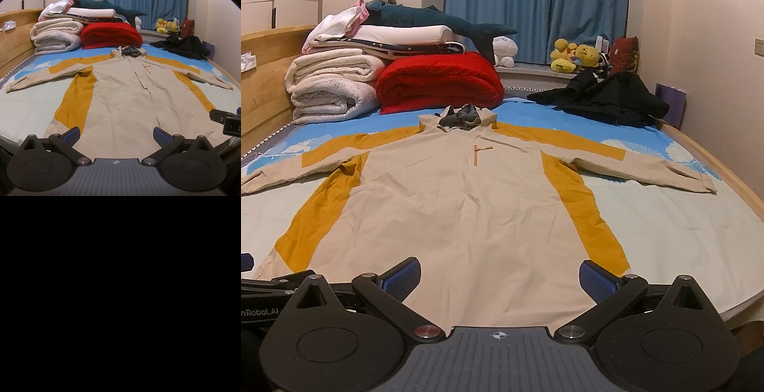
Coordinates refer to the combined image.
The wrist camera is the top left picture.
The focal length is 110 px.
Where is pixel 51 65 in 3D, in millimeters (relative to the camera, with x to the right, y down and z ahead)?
(-479, -253, 679)

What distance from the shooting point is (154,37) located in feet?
4.410

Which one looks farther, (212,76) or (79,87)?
(212,76)

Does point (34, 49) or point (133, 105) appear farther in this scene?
point (34, 49)

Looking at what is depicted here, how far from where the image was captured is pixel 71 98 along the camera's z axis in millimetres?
370

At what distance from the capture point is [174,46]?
1.035m

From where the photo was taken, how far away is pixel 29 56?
909mm

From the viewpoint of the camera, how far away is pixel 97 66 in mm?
569

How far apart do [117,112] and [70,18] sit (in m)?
1.079

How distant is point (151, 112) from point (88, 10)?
114.0 cm

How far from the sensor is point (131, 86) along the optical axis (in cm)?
44.9

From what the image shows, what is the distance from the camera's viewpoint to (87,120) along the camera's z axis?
0.313m

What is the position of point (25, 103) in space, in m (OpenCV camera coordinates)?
(-0.413, 0.010, 0.371)

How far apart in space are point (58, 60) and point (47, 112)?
0.599 meters

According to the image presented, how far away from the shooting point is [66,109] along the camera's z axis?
1.097 ft

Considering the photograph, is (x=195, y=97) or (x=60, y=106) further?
(x=195, y=97)

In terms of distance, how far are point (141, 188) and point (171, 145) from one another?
0.158 feet
